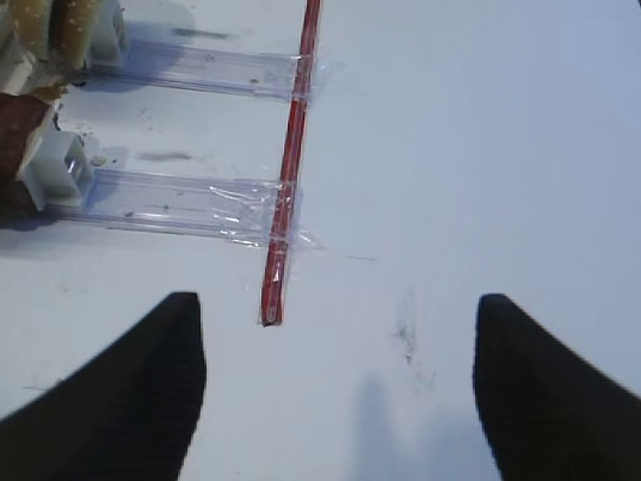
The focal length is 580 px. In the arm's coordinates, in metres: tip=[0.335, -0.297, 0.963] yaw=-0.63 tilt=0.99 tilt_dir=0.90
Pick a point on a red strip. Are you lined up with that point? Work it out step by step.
Red strip: at (301, 111)
Where the gripper would land, going straight down: (312, 467)
Error right in the image ≈ -0.012 m
Error up in the image ≈ 0.200 m
Image right, in the arm's axes = (cos(yaw), sin(yaw)) = (cos(-0.63), sin(-0.63)) = (0.808, -0.589)
Image up, in the arm's axes = (-sin(yaw), cos(yaw)) = (0.589, 0.808)
Move = error right * image right + error up * image up = -0.012 * (0.808, -0.589) + 0.200 * (0.589, 0.808) = (0.108, 0.169) m
New position = tip + move = (0.335, -0.297) + (0.108, 0.169) = (0.443, -0.128) m
Length of the move = sqrt(0.108^2 + 0.169^2) = 0.201 m
Lined up (within 0.02 m)? 0.201 >= 0.02, so no
